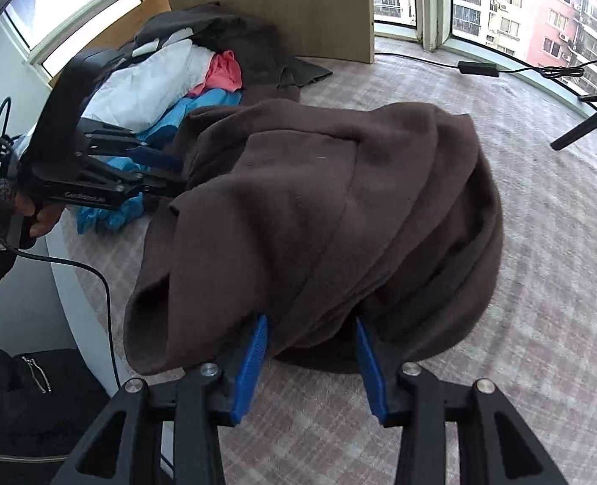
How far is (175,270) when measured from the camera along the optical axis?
0.105 meters

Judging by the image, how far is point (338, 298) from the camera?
0.110 m

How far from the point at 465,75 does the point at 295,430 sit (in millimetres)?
531

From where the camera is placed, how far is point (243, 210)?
111 mm

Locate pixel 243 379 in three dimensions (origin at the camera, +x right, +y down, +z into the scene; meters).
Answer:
(-0.019, 0.046, 0.078)

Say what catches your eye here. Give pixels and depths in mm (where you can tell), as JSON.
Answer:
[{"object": "plaid cloth", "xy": [540, 308]}, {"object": "wooden panel", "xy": [287, 8]}, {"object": "power brick", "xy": [477, 69], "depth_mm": 269}, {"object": "dark brown fleece garment", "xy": [308, 190]}]

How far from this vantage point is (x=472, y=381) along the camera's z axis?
0.502 ft

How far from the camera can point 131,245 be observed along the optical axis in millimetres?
306

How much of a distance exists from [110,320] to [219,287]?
278 millimetres

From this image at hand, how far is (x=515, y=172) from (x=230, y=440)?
0.405 meters

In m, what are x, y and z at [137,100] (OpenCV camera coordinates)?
(-0.202, -0.178, 0.244)

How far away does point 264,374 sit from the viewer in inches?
7.87

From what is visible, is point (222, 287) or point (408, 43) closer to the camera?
point (222, 287)

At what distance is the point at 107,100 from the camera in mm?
230

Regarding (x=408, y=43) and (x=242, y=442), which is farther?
(x=408, y=43)

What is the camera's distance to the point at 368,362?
0.288ft

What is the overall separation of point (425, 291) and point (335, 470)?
0.543 ft

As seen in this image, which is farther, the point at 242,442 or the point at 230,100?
the point at 230,100
